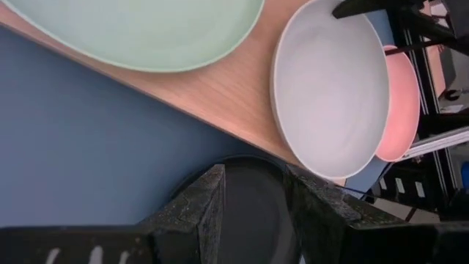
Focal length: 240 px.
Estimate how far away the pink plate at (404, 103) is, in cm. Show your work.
Physical span ~ 19.4 cm
Edge pixels: (395, 160), (406, 56)
Span in the image = sqrt((406 - 395)**2 + (160 - 56)**2) = 105 px
Distance = focal length * physical span / span in the image = 240 * 19.4 / 105 = 44.3 cm
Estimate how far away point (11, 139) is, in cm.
17.8
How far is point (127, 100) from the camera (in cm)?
21.9
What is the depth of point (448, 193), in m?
0.58
